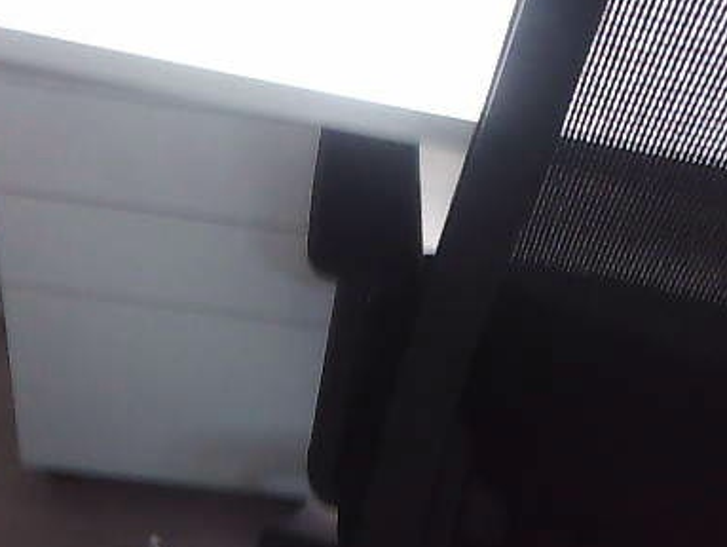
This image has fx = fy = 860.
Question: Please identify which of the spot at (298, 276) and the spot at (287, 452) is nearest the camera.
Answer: spot at (298, 276)

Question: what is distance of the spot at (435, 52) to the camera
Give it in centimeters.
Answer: 58.5

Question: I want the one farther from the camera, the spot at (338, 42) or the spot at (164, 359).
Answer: spot at (164, 359)

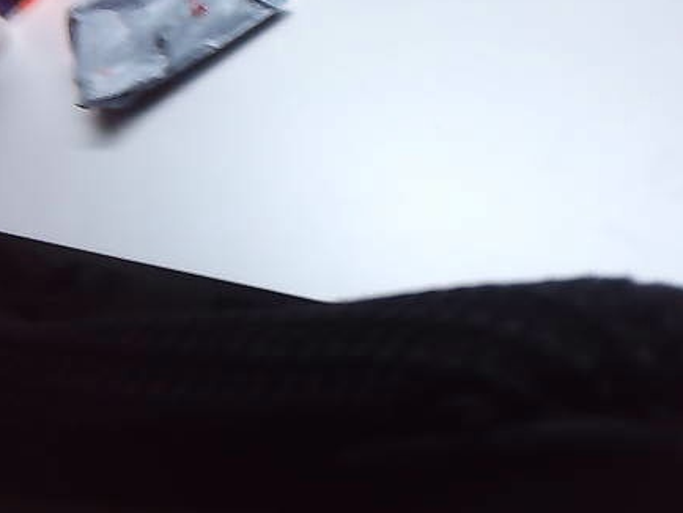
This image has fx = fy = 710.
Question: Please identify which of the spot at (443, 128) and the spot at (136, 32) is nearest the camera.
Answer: spot at (443, 128)

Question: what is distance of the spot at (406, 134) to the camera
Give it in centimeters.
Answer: 48.4

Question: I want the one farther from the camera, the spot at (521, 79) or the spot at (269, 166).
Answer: spot at (269, 166)

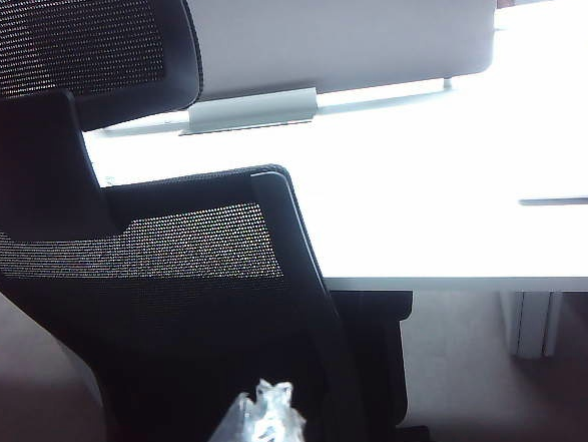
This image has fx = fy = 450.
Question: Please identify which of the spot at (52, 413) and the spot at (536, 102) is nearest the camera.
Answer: spot at (536, 102)

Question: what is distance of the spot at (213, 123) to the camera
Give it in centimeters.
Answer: 123.6

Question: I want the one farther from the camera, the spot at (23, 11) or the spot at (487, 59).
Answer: spot at (487, 59)

